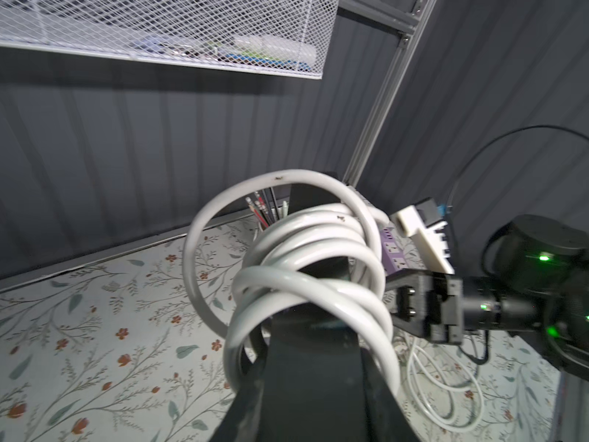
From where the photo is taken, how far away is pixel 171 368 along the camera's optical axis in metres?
0.39

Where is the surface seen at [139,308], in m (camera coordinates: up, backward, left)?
(-0.137, -0.436, 0.258)

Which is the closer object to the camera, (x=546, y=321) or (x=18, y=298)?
(x=546, y=321)

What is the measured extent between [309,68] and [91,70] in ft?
0.97

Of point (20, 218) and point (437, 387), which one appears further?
point (437, 387)

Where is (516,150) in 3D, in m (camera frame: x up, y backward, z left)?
(0.148, -0.522, -0.501)

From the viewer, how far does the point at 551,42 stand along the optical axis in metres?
0.44

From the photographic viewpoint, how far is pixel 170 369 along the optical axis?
385 mm

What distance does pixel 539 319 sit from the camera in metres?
0.24

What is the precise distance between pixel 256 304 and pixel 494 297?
0.951ft

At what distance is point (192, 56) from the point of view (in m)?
0.29

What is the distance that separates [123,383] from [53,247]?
0.27 meters

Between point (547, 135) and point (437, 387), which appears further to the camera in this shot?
point (547, 135)

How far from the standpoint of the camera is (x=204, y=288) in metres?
0.48

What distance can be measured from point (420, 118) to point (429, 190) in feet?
0.63

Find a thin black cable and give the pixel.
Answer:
[544, 126]

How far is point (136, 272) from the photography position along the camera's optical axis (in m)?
0.48

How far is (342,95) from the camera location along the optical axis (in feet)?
2.08
